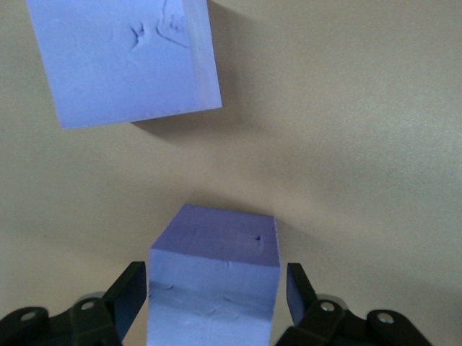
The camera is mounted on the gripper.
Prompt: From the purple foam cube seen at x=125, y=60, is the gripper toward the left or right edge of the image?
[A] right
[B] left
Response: [A] right

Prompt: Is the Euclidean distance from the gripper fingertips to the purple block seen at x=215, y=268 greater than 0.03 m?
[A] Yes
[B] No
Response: [A] Yes

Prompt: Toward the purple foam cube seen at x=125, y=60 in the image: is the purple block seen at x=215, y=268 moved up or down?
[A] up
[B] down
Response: [A] up

